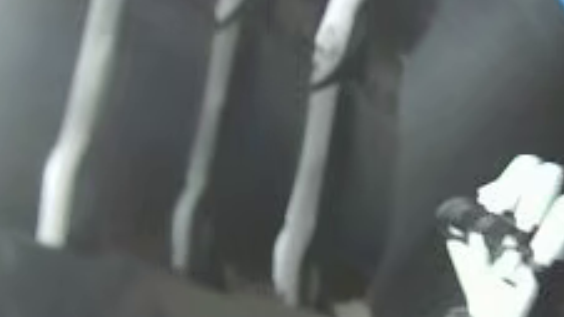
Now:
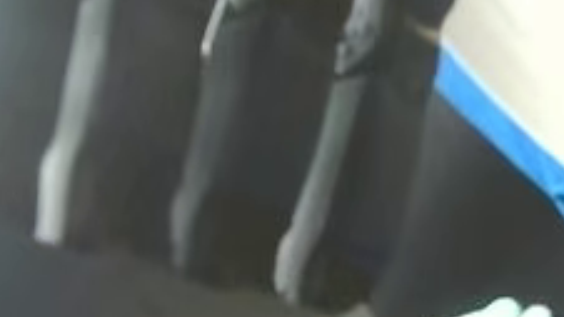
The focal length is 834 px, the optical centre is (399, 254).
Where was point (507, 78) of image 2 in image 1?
out of view
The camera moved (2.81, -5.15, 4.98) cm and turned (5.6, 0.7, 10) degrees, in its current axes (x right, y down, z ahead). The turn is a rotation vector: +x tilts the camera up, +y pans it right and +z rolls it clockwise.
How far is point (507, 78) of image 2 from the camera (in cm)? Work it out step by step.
In image 1: out of view, so can't triangulate
Depth by eye ≈ 34.9 cm
